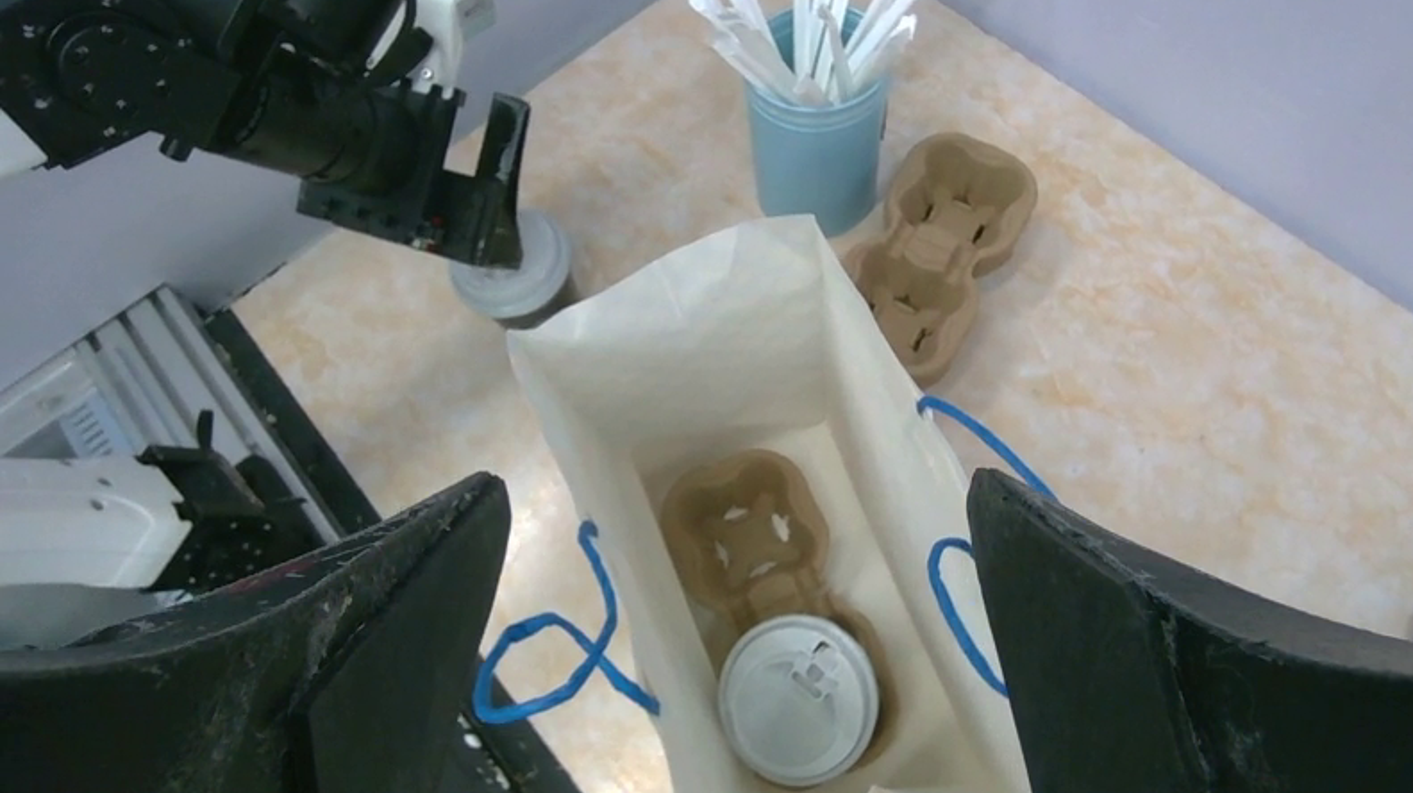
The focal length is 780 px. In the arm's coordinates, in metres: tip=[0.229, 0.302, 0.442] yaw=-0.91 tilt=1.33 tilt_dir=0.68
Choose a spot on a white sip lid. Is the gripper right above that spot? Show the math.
White sip lid: pixel (797, 672)
Spot straight below the gripper: (774, 666)
Error right in the image ≈ 0.013 m
Error up in the image ≈ -0.003 m
Image right, in the arm's axes = (cos(yaw), sin(yaw)) = (cos(-0.91), sin(-0.91)) = (0.614, -0.790)
Image up, in the arm's axes = (-sin(yaw), cos(yaw)) = (0.790, 0.614)
Move = error right * image right + error up * image up = 0.013 * (0.614, -0.790) + (-0.003) * (0.790, 0.614) = (0.006, -0.012) m
Target = tip + move = (0.229, 0.302) + (0.006, -0.012) = (0.235, 0.290) m
Length of the move = sqrt(0.006^2 + (-0.012)^2) = 0.013 m
Lined up (within 0.02 m)? 0.013 < 0.02, so yes
